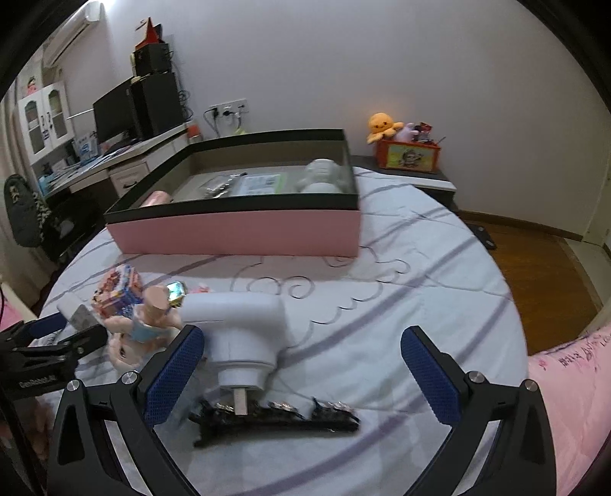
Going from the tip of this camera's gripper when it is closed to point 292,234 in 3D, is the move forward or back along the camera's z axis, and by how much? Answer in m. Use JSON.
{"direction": "forward", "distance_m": 0.054}

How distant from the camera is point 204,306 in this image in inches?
4.26

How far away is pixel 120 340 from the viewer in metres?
0.110

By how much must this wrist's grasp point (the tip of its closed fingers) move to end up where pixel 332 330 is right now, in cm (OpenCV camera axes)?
(1.9, 0.7, 1.4)

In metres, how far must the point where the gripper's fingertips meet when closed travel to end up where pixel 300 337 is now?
0.016

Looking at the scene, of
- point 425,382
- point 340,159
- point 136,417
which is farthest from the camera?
point 340,159

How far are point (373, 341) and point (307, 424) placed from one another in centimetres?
6.3

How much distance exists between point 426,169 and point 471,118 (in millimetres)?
513

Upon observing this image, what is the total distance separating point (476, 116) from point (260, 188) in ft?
4.812

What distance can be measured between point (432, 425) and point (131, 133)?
6.014ft

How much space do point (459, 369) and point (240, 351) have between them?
0.312 feet

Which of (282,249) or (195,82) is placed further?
(195,82)

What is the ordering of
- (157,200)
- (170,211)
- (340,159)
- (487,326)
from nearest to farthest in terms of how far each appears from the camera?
1. (487,326)
2. (170,211)
3. (157,200)
4. (340,159)

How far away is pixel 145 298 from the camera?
10.9cm

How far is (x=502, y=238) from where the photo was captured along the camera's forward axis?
3.890ft

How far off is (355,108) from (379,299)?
4.061ft

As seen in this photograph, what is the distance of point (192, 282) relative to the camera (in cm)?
18.4

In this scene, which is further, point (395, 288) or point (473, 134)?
point (473, 134)

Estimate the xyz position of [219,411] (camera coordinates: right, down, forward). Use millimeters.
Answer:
(-43, 79, 101)

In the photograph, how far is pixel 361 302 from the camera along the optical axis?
0.511ft

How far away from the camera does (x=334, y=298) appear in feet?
0.528

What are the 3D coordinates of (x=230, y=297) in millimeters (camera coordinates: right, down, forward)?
(-35, 18, 114)

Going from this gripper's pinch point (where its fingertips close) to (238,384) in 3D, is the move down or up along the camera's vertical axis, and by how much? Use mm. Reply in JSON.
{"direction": "down", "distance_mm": 22}

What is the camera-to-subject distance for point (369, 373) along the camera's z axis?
11.8 centimetres

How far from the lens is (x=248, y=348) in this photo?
0.105 meters

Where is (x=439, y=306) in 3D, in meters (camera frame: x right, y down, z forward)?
(0.098, 0.032, 0.144)

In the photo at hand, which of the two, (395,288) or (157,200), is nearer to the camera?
(395,288)
